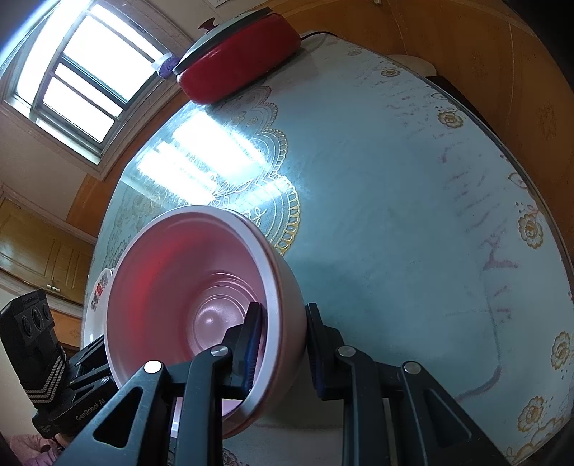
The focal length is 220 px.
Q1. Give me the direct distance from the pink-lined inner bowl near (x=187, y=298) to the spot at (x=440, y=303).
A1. The pink-lined inner bowl near (x=187, y=298) and the spot at (x=440, y=303) sit about 176 mm from each other.

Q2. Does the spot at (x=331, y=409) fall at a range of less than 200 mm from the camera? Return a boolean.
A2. true

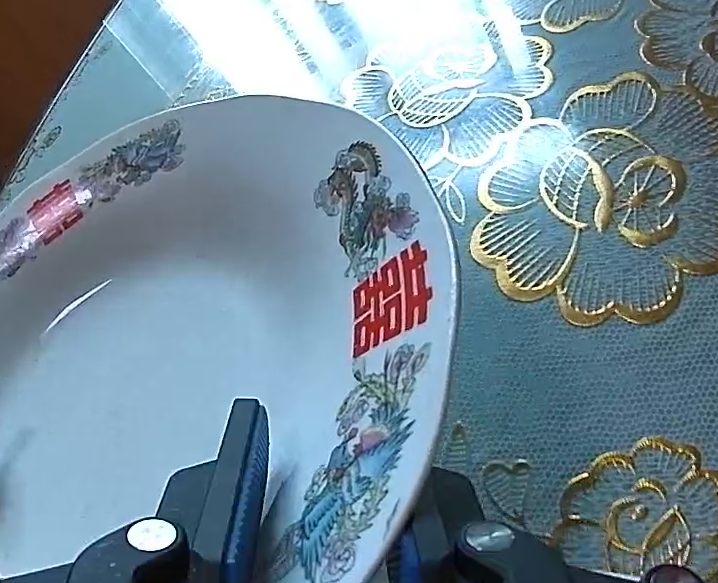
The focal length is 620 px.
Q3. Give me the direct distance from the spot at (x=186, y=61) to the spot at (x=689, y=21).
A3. The spot at (x=186, y=61) and the spot at (x=689, y=21) sit about 347 mm from each other.

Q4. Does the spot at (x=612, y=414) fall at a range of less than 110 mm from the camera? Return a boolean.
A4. false

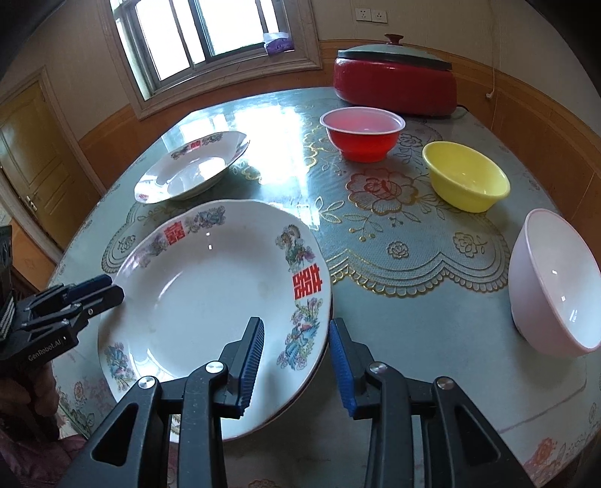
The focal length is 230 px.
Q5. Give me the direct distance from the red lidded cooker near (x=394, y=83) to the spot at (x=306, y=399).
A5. The red lidded cooker near (x=394, y=83) and the spot at (x=306, y=399) sit about 550 mm from each other.

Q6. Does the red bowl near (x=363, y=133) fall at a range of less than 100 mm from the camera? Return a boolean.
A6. false

